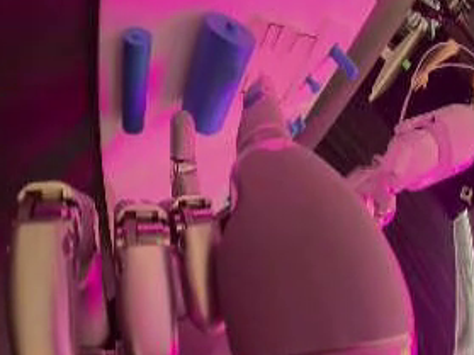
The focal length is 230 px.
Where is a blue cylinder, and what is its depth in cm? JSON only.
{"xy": [221, 55], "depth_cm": 11.8}
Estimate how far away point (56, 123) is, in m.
0.10
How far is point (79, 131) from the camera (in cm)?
11.6
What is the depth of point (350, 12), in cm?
24.5
